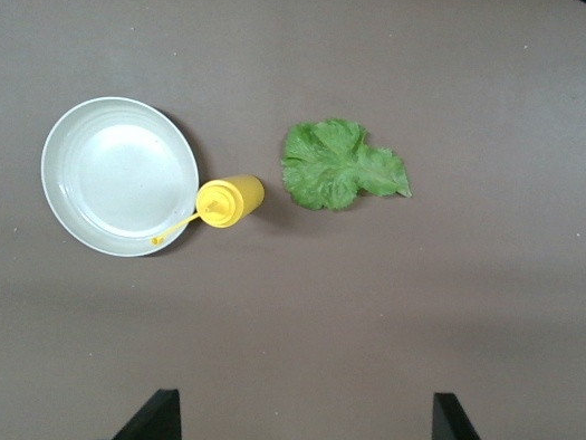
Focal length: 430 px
1. The gripper should point straight at the green lettuce leaf. How far must it move in each in-plane direction in centimeters?
right 1.9 cm, up 11.5 cm
2. How far should I advance the hand so its fingertips are level with the yellow squeeze bottle in centimeters?
26.6 cm
3. left/right + up/down from the tool axis to the yellow squeeze bottle
Use centimeters.
left 9.2 cm, up 7.1 cm
